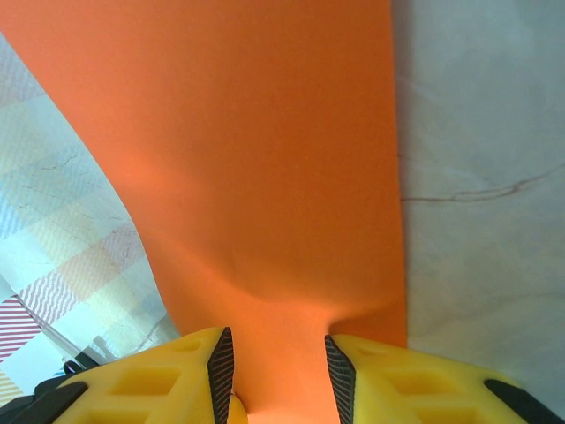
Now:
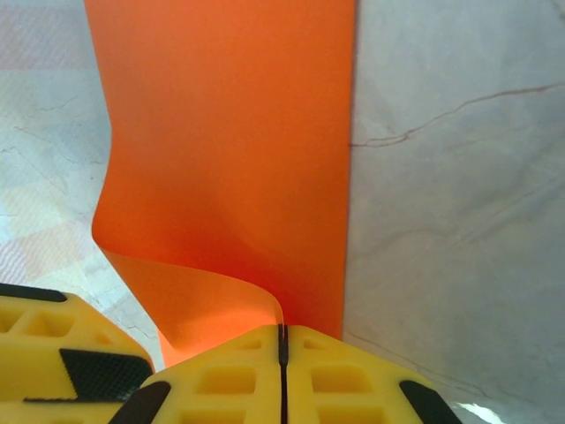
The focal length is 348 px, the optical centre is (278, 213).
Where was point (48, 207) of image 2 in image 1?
[78, 257]
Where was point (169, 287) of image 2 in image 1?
hidden
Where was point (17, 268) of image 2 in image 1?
[65, 307]
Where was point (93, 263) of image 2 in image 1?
[136, 307]
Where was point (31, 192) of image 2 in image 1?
[57, 243]
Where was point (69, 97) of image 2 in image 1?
[68, 156]
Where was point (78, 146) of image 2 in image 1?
[91, 202]
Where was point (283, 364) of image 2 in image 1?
on the gripper
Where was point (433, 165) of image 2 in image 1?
[561, 222]
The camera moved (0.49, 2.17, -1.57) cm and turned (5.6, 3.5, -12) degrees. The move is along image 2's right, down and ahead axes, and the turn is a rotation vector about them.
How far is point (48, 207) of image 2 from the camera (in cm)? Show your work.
Match in image 1: (78, 257)
Lens distortion: small
Without the rotation = (78, 257) rotated by (-5.6, -3.5, 12) degrees = (37, 247)
Disparity in y = 247 - 207 = 40 px
Pixels from centre = 247 - 213 = 34 px
Depth = (focal length * move down - pixels from centre * move ahead) / disparity = (348 * 2.17 - 34 * (-1.57)) / 40 = (755.16 - (-53.38)) / 40 = 808.54 / 40 = 20.2 cm
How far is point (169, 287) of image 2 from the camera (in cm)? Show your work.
Match in image 1: hidden, so can't triangulate
Estimated depth ~ 11.5 cm
